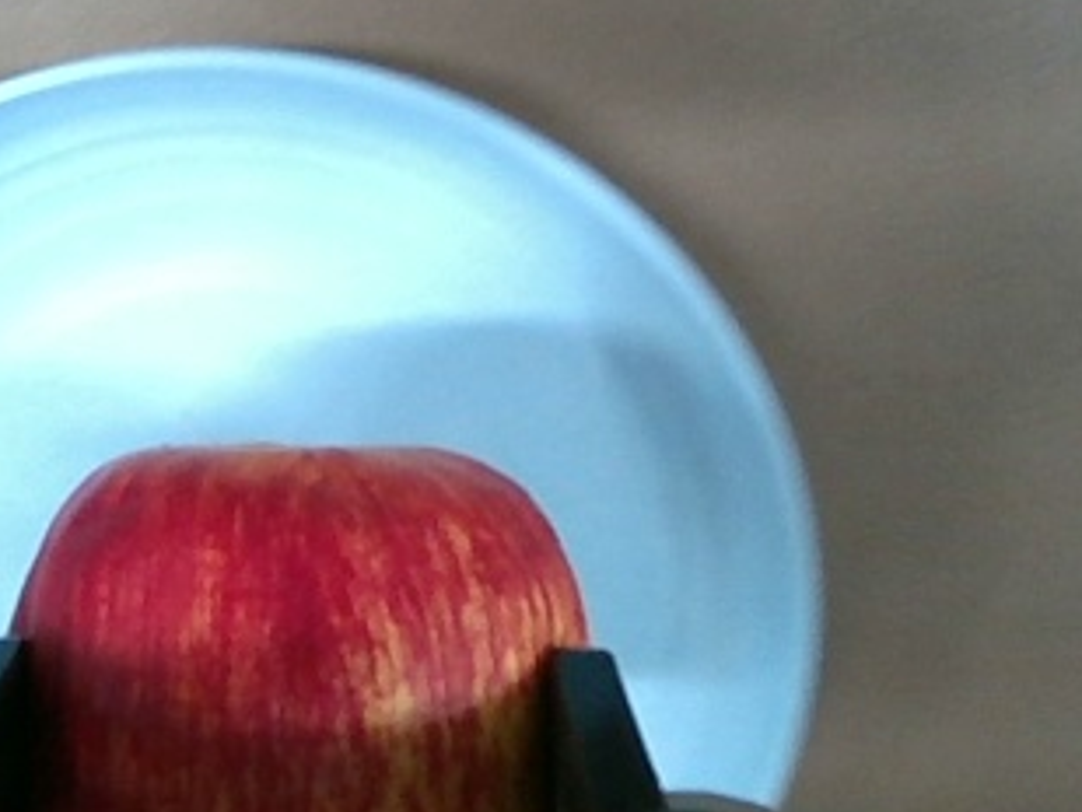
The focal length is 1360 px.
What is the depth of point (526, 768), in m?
0.145
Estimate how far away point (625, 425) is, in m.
0.236
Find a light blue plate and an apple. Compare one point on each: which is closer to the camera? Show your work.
Light blue plate: at (117, 253), depth: about 23.6 cm
Apple: at (285, 645), depth: about 13.7 cm
Compare the depths: 13.7 < 23.6
Answer: apple
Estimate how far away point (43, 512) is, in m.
0.246
